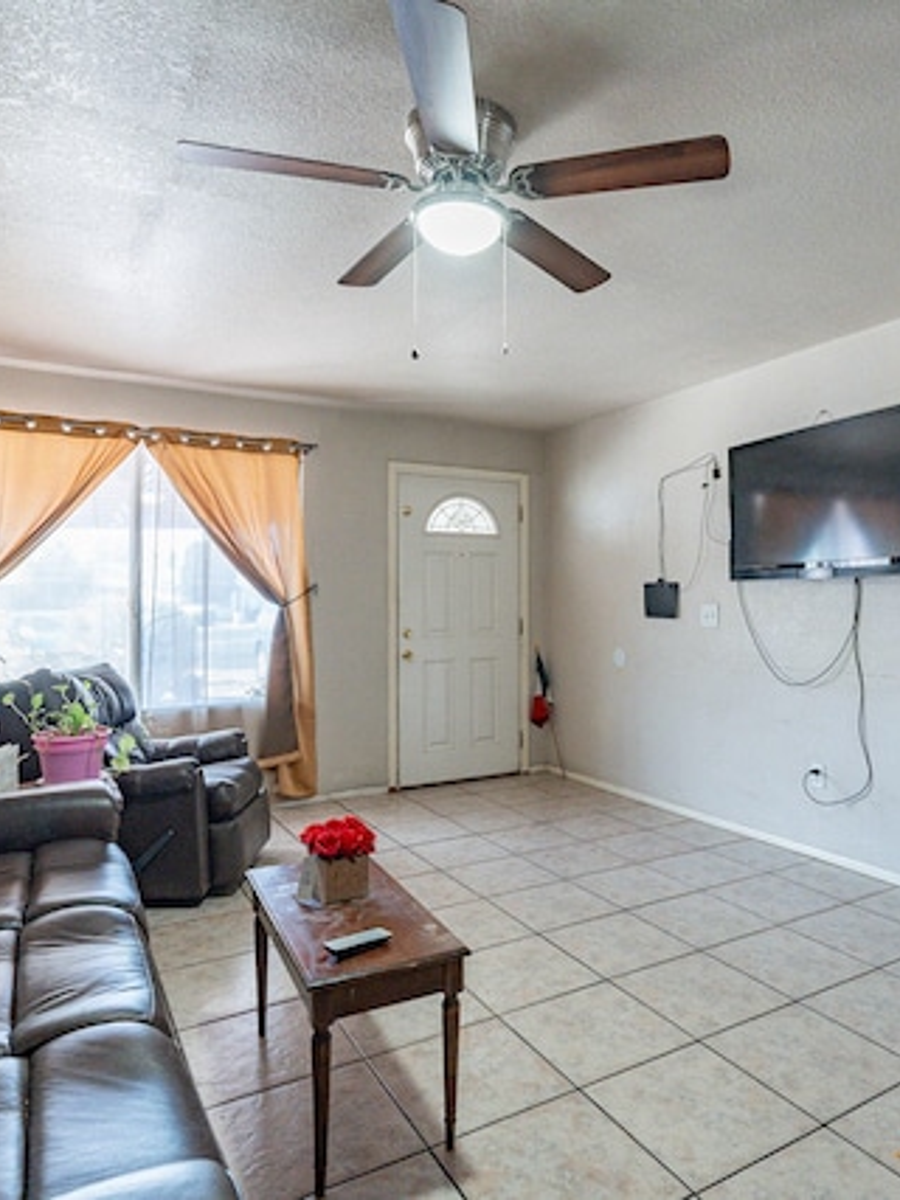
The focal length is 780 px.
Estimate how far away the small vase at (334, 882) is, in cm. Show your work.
Edge pixels: (298, 882), (370, 882)
Actual size ≈ 19.0 cm
Apparent size = 370 - 298 = 72 px
Depth = focal length * actual size / apparent size = 780 * 19.0 / 72 = 205.8 cm
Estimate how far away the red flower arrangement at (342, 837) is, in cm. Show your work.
Edge pixels: (299, 841), (374, 831)
Actual size ≈ 20.3 cm
Apparent size = sqrt((374 - 299)^2 + (841 - 831)^2) = 76 px
Depth = focal length * actual size / apparent size = 780 * 20.3 / 76 = 208.3 cm
